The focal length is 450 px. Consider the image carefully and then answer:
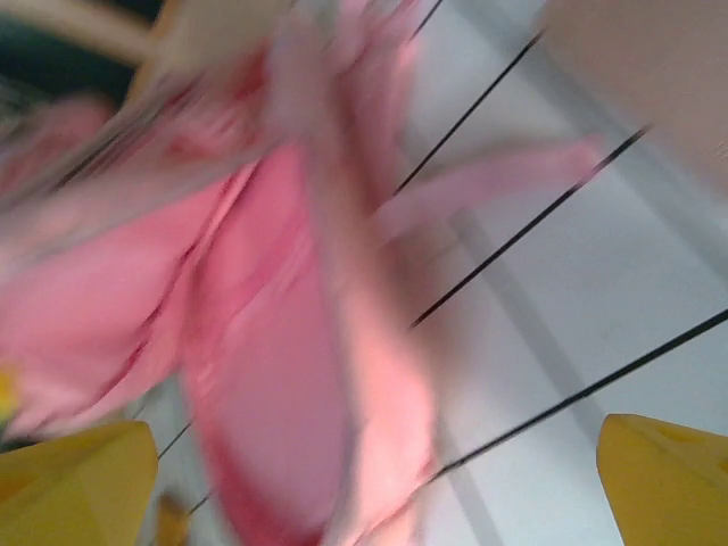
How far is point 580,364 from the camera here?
0.25 m

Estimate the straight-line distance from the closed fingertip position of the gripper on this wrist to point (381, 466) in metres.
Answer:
0.19

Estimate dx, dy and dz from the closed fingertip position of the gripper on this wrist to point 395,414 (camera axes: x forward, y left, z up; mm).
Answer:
(175, -17, -47)

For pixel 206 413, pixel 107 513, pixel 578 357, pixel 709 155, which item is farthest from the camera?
pixel 206 413

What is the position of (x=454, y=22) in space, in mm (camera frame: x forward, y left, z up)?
(338, -69, 194)

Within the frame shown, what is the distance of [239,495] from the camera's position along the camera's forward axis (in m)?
0.41

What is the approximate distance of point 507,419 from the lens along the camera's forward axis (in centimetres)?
28.0

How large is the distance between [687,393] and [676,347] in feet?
0.07

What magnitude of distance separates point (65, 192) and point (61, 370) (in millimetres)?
160

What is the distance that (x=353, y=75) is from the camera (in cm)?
38.8

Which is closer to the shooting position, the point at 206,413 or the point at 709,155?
the point at 709,155

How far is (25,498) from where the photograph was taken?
0.208 feet

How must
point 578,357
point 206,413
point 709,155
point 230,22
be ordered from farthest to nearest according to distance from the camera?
point 230,22
point 206,413
point 578,357
point 709,155

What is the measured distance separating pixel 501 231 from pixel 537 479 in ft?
0.50

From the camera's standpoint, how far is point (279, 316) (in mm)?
396

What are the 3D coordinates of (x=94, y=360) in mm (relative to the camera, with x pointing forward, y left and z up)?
(366, 221, -68)

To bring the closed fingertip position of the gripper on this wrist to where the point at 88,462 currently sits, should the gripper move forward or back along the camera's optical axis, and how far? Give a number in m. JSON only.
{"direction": "back", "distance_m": 0.019}

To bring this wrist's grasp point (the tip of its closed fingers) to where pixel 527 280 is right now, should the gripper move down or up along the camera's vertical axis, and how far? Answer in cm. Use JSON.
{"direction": "up", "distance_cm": 3.3}

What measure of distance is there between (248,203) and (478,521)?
0.33 meters

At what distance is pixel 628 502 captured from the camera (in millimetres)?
83

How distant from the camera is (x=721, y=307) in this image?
0.688ft

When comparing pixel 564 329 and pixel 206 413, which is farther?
pixel 206 413

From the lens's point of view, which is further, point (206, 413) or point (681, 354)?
point (206, 413)

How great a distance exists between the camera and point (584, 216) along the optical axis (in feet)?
0.85

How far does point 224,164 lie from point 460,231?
16.6 cm

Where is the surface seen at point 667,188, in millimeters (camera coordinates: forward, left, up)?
(230, -157, 46)

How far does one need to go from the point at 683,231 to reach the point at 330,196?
200 millimetres
